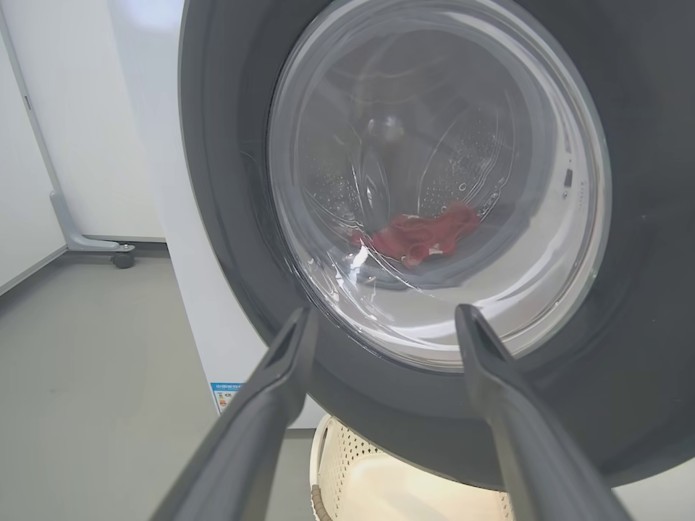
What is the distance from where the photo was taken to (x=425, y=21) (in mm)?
322

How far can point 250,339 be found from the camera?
479 millimetres

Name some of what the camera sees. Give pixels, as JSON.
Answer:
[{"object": "clothes", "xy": [423, 233]}]

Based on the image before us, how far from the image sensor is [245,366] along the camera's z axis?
500mm

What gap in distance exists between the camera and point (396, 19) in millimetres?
323

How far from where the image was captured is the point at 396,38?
0.341 meters
